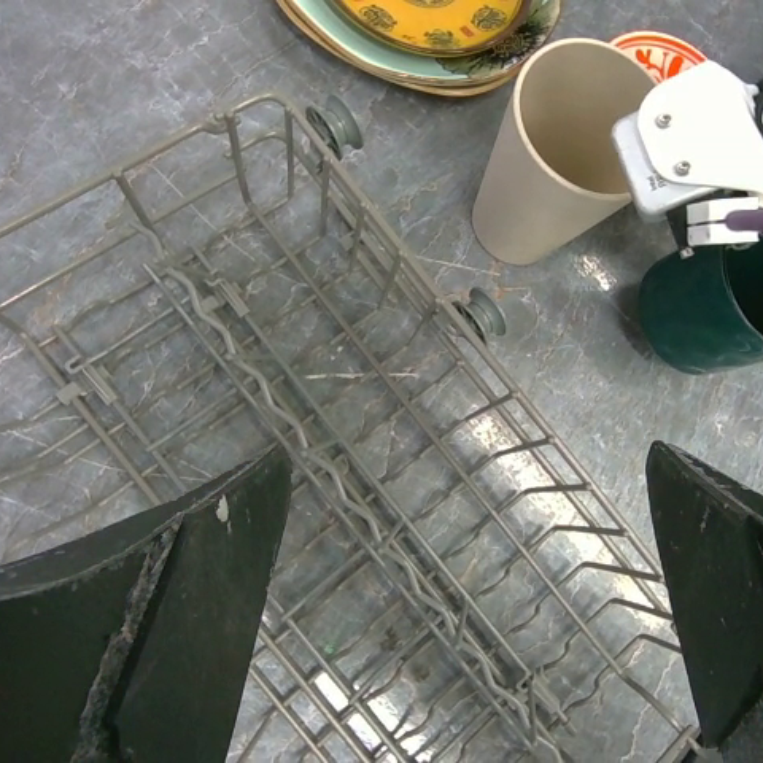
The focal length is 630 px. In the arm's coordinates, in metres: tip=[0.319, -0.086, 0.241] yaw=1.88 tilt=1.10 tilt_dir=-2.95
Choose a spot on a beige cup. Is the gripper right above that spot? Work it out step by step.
Beige cup: at (552, 183)
Spot straight below the gripper: (388, 494)
Gap right in the picture ≈ 0.065 m
Gap up in the picture ≈ 0.143 m
Picture right, in the arm's axes = (cos(yaw), sin(yaw)) = (cos(1.88), sin(1.88)) = (-0.304, 0.953)
Picture up, in the arm's axes = (-sin(yaw), cos(yaw)) = (-0.953, -0.304)
Move = gap right × picture right + gap up × picture up = 0.065 × (-0.304, 0.953) + 0.143 × (-0.953, -0.304) = (-0.156, 0.018) m
New position = tip + move = (0.319, -0.086) + (-0.156, 0.018) = (0.163, -0.068) m
Distance to move = √((-0.156)² + 0.018²) = 0.157 m
Lined up (within 0.02 m)? 0.157 ≥ 0.02, so no
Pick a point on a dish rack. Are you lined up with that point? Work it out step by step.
Dish rack: at (213, 305)
Spot straight below the gripper: (388, 494)
Gap right in the picture ≈ -0.103 m
Gap up in the picture ≈ 0.107 m
Picture right, in the arm's axes = (cos(yaw), sin(yaw)) = (cos(1.88), sin(1.88)) = (-0.304, 0.953)
Picture up, in the arm's axes = (-sin(yaw), cos(yaw)) = (-0.953, -0.304)
Move = gap right × picture right + gap up × picture up = -0.103 × (-0.304, 0.953) + 0.107 × (-0.953, -0.304) = (-0.071, -0.131) m
New position = tip + move = (0.319, -0.086) + (-0.071, -0.131) = (0.248, -0.217) m
Distance to move = √((-0.071)² + (-0.131)²) = 0.149 m
Lined up (within 0.02 m)? 0.149 ≥ 0.02, so no
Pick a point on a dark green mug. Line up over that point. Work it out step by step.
Dark green mug: at (722, 309)
Spot straight below the gripper: (388, 494)
Gap right in the picture ≈ 0.172 m
Gap up in the picture ≈ 0.098 m
Picture right, in the arm's axes = (cos(yaw), sin(yaw)) = (cos(1.88), sin(1.88)) = (-0.304, 0.953)
Picture up, in the arm's axes = (-sin(yaw), cos(yaw)) = (-0.953, -0.304)
Move = gap right × picture right + gap up × picture up = 0.172 × (-0.304, 0.953) + 0.098 × (-0.953, -0.304) = (-0.146, 0.134) m
New position = tip + move = (0.319, -0.086) + (-0.146, 0.134) = (0.173, 0.048) m
Distance to move = √((-0.146)² + 0.134²) = 0.198 m
Lined up to begin with (within 0.02 m)? 0.198 ≥ 0.02, so no
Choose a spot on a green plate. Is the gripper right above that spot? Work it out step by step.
Green plate: at (488, 64)
Spot straight below the gripper: (388, 494)
Gap right in the picture ≈ 0.056 m
Gap up in the picture ≈ 0.276 m
Picture right, in the arm's axes = (cos(yaw), sin(yaw)) = (cos(1.88), sin(1.88)) = (-0.304, 0.953)
Picture up, in the arm's axes = (-sin(yaw), cos(yaw)) = (-0.953, -0.304)
Move = gap right × picture right + gap up × picture up = 0.056 × (-0.304, 0.953) + 0.276 × (-0.953, -0.304) = (-0.280, -0.031) m
New position = tip + move = (0.319, -0.086) + (-0.280, -0.031) = (0.039, -0.117) m
Distance to move = √((-0.280)² + (-0.031)²) = 0.282 m
Lined up (within 0.02 m)? 0.282 ≥ 0.02, so no
